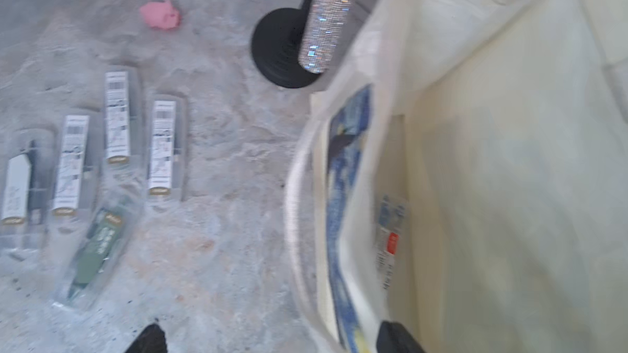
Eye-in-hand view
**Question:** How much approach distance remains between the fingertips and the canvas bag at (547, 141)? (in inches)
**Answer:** 7.4

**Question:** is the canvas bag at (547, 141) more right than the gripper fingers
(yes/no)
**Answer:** Yes

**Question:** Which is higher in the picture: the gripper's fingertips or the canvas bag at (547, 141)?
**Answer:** The canvas bag at (547, 141)

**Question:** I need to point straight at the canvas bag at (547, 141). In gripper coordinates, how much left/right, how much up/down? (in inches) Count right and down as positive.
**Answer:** (8.6, 1.6)

